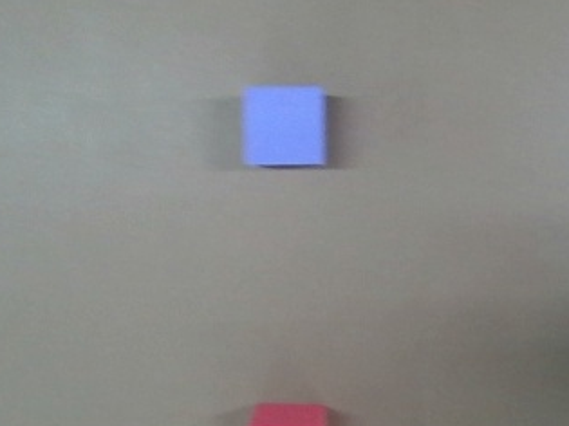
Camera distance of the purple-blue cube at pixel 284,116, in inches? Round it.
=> I'd say 21 inches.
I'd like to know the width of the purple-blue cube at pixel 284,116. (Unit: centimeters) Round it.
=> My estimate is 6 centimeters.
